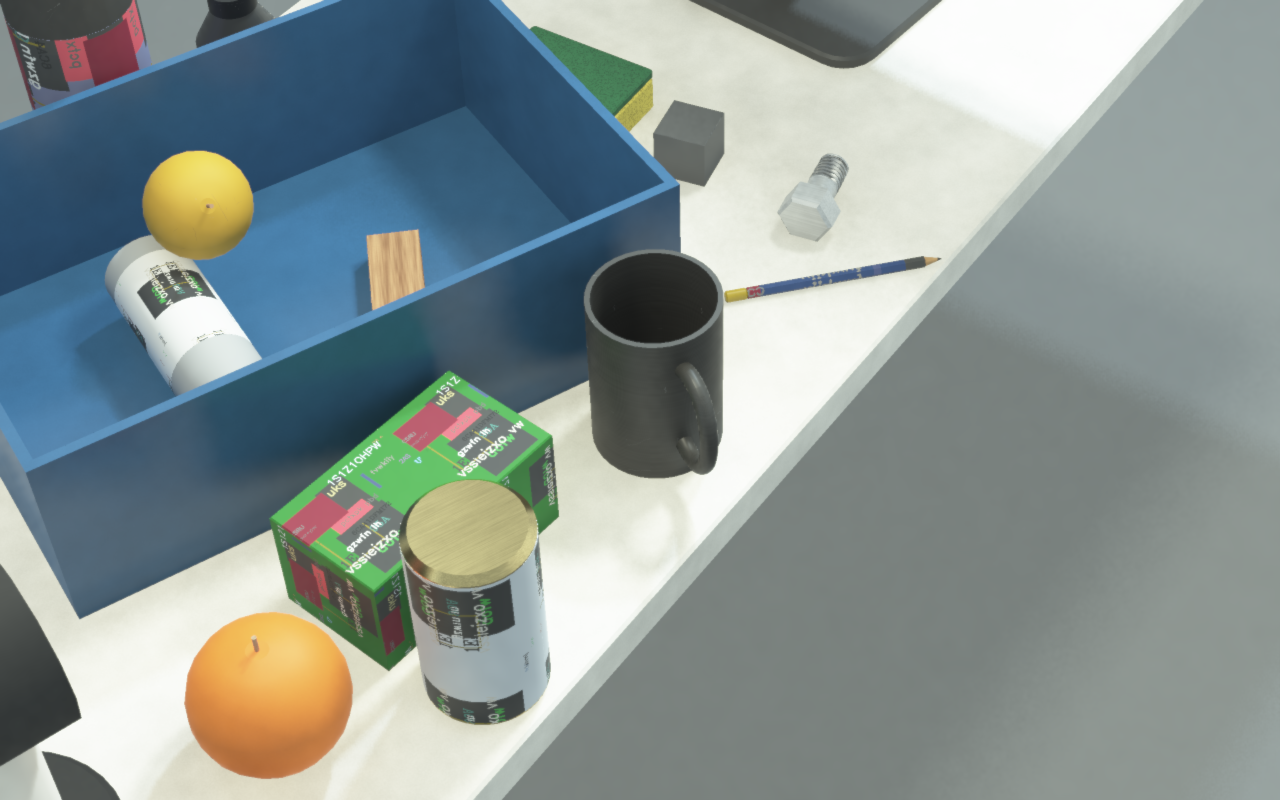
length (the mug) - 13 cm.
the mug width - 7 cm.
measured depth of the pencil - 128 cm.
